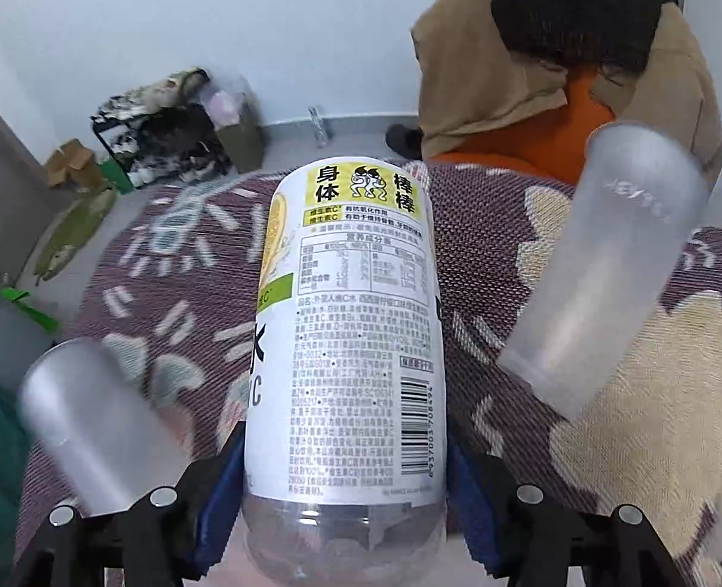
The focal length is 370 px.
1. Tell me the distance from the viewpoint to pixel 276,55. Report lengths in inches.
Looks like 50.1 inches.
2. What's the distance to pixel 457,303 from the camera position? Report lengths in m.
That's 0.228 metres.
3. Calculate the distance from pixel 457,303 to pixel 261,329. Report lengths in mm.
It's about 153 millimetres.
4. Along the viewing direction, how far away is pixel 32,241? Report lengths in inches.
It's about 69.6 inches away.
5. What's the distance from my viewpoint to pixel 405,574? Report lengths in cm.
7.7 centimetres from the camera.
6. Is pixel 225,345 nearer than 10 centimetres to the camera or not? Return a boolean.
false
